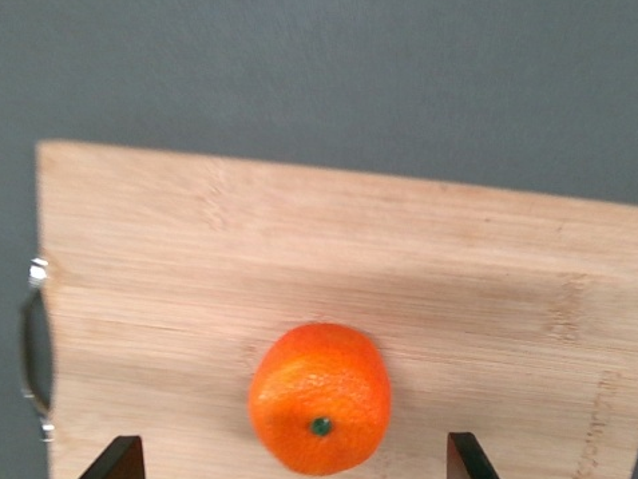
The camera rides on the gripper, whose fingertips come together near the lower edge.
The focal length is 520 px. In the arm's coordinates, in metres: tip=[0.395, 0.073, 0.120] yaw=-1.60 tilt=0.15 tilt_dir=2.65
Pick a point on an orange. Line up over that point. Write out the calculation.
Orange: pixel (319, 392)
Where the gripper would land: (315, 388)
Gap right in the image ≈ 0.002 m
Gap up in the image ≈ -0.002 m
Image right, in the arm's axes = (cos(yaw), sin(yaw)) = (cos(-1.60), sin(-1.60)) = (-0.029, -1.000)
Image up, in the arm's axes = (-sin(yaw), cos(yaw)) = (1.000, -0.029)
Move = gap right * image right + gap up * image up = 0.002 * (-0.029, -1.000) + (-0.002) * (1.000, -0.029) = (-0.002, -0.002) m
Goal = tip + move = (0.395, 0.073) + (-0.002, -0.002) = (0.393, 0.071) m
Length of the move = sqrt((-0.002)^2 + (-0.002)^2) = 0.003 m
Lined up to begin with (within 0.02 m)? 0.003 < 0.02, so yes
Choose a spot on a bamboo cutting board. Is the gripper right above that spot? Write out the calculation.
Bamboo cutting board: pixel (520, 312)
Where the gripper would land: (315, 388)
Gap right in the image ≈ 0.102 m
Gap up in the image ≈ 0.016 m
Image right, in the arm's axes = (cos(yaw), sin(yaw)) = (cos(-1.60), sin(-1.60)) = (-0.029, -1.000)
Image up, in the arm's axes = (-sin(yaw), cos(yaw)) = (1.000, -0.029)
Move = gap right * image right + gap up * image up = 0.102 * (-0.029, -1.000) + 0.016 * (1.000, -0.029) = (0.013, -0.102) m
Goal = tip + move = (0.395, 0.073) + (0.013, -0.102) = (0.408, -0.029) m
Length of the move = sqrt(0.013^2 + (-0.102)^2) = 0.103 m
Lined up (within 0.02 m)? 0.103 >= 0.02, so no
